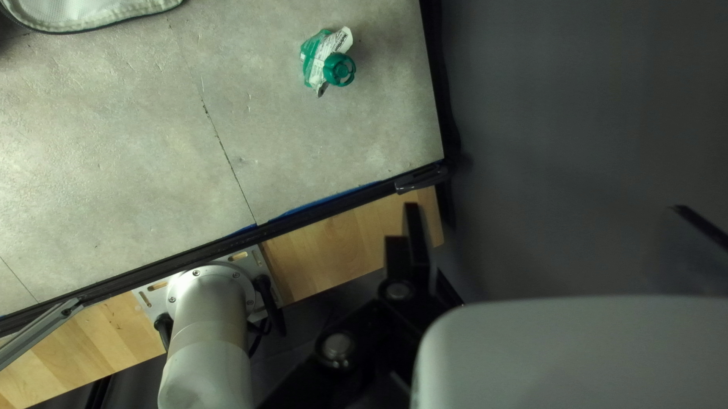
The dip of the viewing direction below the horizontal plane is 60°.
